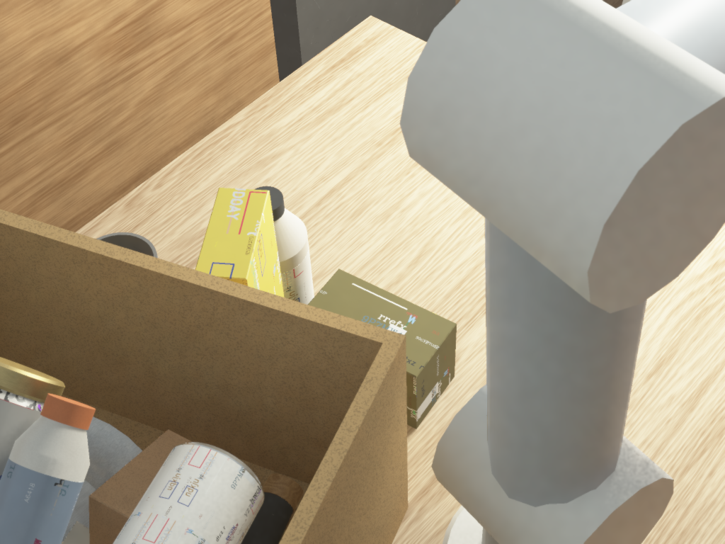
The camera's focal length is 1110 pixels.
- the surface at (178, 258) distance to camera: 1059mm
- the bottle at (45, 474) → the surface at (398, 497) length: 283mm
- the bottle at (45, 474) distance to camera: 646mm
